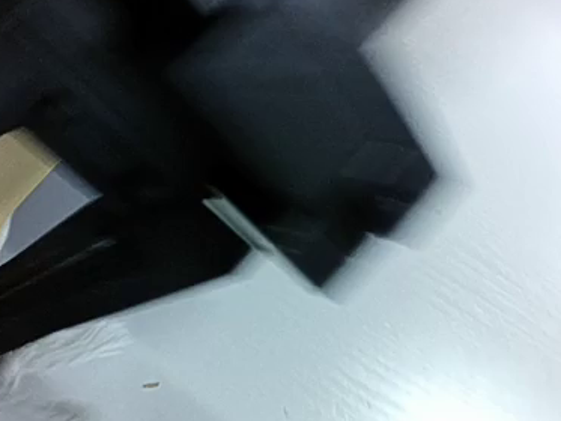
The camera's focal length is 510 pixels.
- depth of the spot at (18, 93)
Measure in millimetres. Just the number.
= 67
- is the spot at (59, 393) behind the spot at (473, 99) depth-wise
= no
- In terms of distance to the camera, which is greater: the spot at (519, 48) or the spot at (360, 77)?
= spot at (519, 48)
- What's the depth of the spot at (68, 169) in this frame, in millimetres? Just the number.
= 83
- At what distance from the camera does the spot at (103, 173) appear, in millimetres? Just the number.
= 84
